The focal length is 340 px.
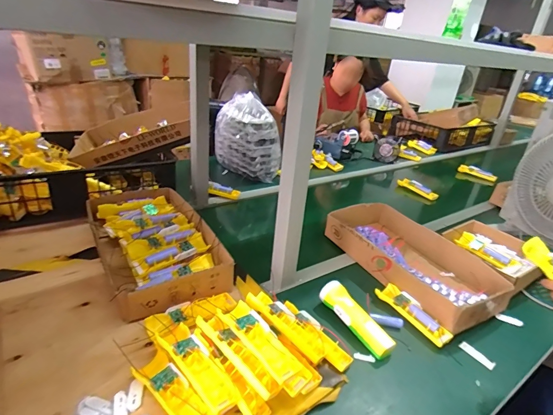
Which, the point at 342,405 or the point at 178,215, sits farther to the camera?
the point at 178,215

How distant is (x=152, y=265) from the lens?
69.9cm

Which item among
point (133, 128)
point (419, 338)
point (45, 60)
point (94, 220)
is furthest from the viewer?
point (45, 60)

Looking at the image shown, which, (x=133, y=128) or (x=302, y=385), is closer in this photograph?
(x=302, y=385)

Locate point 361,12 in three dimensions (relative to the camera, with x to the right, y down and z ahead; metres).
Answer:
(0.488, -1.121, 1.979)

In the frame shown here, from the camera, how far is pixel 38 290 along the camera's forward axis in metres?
0.676

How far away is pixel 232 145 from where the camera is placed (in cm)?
130.8

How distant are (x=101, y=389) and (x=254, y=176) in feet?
2.867

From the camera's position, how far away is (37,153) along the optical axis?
3.093 ft

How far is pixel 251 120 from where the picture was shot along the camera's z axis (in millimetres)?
1197

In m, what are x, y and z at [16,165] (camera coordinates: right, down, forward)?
(-0.648, -0.105, 0.861)

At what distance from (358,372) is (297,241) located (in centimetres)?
26.8

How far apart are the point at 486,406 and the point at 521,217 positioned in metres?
0.685

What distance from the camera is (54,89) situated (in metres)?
2.044

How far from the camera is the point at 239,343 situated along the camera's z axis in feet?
1.747

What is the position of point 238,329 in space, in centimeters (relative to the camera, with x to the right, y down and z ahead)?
(-5.9, 19.1, 53.8)

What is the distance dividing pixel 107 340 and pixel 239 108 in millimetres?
905

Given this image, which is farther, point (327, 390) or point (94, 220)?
point (94, 220)

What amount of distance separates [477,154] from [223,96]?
161.5 cm

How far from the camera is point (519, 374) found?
622 millimetres

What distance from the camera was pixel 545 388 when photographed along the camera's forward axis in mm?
760

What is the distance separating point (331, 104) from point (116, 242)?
155.2 cm

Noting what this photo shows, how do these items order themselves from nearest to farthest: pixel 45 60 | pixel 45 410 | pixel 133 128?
pixel 45 410 < pixel 133 128 < pixel 45 60
